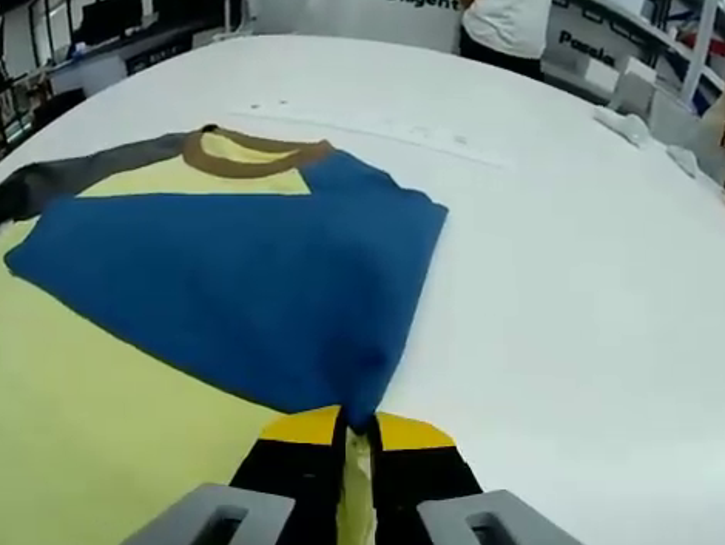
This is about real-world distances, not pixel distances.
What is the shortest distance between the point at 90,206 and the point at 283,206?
15.1 centimetres

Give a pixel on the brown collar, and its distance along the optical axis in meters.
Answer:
(253, 152), 0.239 meters

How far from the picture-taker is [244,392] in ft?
0.393

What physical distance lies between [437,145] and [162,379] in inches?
11.13

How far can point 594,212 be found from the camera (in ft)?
0.804

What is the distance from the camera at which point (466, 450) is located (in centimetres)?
11.4

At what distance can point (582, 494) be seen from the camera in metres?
0.096

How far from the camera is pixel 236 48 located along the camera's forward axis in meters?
0.613

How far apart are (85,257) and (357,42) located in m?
0.784

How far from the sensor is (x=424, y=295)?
16.6cm

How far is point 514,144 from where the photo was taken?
1.034 feet

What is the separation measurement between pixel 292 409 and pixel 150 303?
0.289 ft

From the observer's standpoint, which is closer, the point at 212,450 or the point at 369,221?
the point at 212,450

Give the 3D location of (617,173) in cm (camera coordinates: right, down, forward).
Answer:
(34.6, -12.9, 32.5)

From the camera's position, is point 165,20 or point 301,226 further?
point 165,20

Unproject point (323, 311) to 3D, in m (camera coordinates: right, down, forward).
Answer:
(-0.017, 0.017, 0.141)

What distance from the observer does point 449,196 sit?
22.9cm
